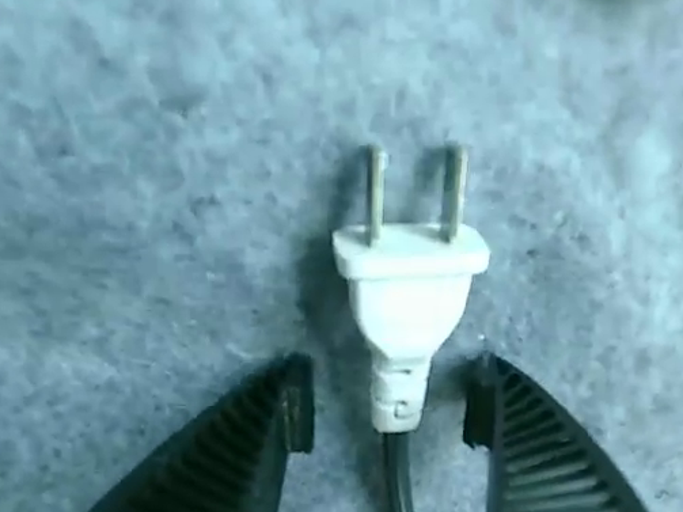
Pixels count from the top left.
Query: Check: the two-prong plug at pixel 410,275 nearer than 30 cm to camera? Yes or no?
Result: Yes
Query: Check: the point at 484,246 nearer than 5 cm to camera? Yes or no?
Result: No
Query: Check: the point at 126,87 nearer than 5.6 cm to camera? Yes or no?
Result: No
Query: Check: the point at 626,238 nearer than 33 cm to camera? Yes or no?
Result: Yes
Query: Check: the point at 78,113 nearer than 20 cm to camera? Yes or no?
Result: Yes
